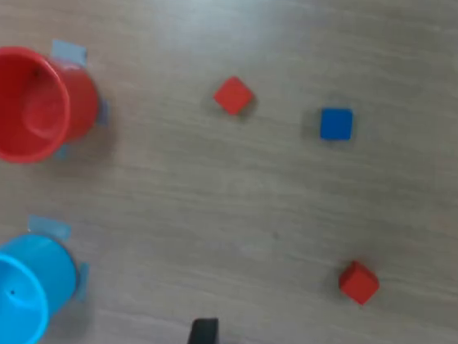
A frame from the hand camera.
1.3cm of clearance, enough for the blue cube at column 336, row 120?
no
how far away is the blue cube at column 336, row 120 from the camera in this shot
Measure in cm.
Close to 43cm.
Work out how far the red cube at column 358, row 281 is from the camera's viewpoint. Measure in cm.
Depth: 45cm.
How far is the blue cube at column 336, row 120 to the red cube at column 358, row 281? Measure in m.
It comes to 0.15m.
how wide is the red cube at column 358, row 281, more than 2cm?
yes
